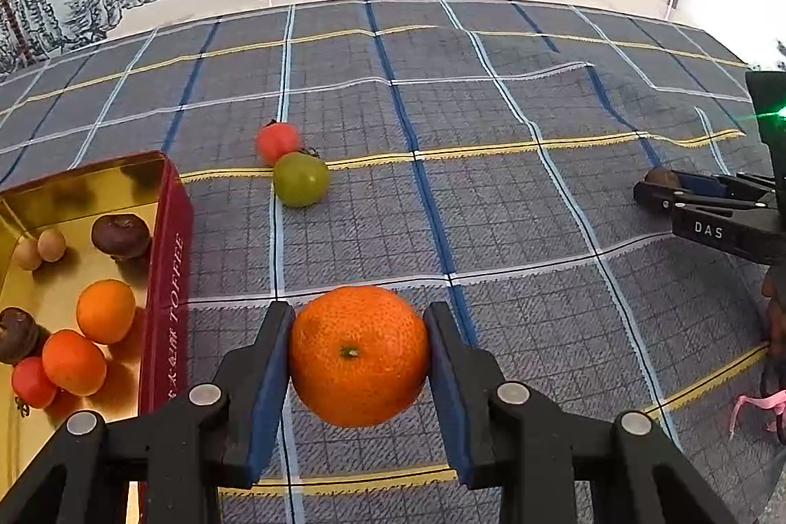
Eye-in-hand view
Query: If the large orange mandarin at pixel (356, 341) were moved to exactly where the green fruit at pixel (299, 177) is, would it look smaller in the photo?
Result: Yes
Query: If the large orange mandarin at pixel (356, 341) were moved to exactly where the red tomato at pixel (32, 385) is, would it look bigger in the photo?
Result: No
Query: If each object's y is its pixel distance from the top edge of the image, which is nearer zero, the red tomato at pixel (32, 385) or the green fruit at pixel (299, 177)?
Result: The green fruit
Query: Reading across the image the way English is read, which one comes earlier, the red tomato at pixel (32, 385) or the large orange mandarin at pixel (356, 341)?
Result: The red tomato
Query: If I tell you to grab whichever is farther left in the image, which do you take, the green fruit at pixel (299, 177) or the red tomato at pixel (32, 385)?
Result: The red tomato
